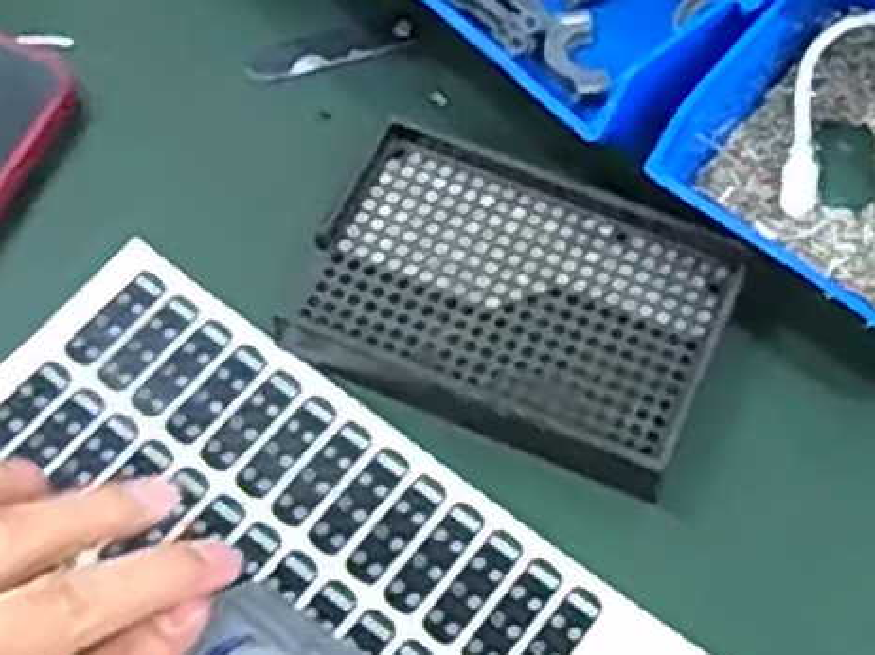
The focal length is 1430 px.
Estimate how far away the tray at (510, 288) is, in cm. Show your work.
Endpoints: (320, 232), (703, 383)
Physical size ≈ 13.7 cm
Size in the image = √((703 − 320)² + (383 − 232)²) = 412 px
Distance = focal length × physical size / size in the image = 1430 × 13.7 / 412 = 47.6 cm
